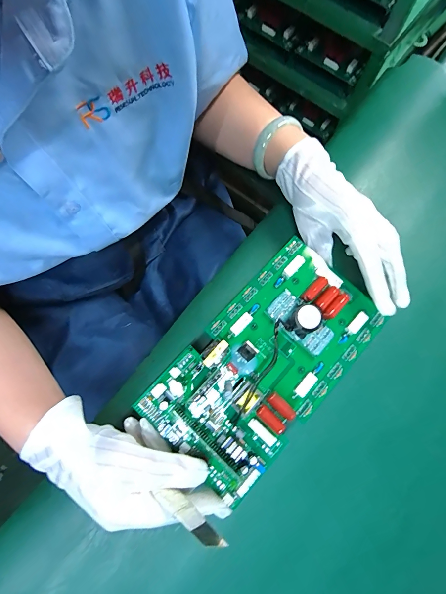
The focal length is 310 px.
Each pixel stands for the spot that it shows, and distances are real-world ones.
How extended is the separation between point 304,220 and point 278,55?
0.43 meters

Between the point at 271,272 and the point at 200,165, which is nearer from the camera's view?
the point at 271,272

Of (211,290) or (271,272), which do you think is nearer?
(271,272)

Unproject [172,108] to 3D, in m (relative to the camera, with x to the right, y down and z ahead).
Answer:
(-0.044, -0.164, 0.271)

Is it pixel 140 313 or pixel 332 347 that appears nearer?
pixel 332 347

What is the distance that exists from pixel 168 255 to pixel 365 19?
1.418ft

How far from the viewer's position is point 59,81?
0.22 meters

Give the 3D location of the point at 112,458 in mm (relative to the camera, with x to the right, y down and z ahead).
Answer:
(-82, 121, 233)

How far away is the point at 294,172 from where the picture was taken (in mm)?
324

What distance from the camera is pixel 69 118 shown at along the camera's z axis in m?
0.24

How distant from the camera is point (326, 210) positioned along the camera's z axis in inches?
11.88

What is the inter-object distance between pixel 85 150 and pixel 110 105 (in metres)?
0.04

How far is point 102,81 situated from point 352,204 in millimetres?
239

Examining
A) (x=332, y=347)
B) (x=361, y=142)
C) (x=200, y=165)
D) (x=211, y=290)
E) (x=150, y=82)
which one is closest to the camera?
(x=150, y=82)

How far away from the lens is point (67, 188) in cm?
27.2

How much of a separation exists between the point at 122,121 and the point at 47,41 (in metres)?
0.10

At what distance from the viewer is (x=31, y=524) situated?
0.28 m

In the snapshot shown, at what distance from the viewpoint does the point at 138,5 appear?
0.21 metres

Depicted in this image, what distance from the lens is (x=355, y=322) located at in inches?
11.75

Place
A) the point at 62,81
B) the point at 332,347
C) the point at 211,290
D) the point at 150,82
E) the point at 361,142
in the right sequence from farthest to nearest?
the point at 361,142 → the point at 211,290 → the point at 332,347 → the point at 150,82 → the point at 62,81

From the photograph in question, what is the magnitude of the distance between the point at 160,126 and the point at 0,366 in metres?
0.26

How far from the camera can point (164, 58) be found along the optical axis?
23.9cm

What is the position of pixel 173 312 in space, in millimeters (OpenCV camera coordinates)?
(-70, 21, 441)
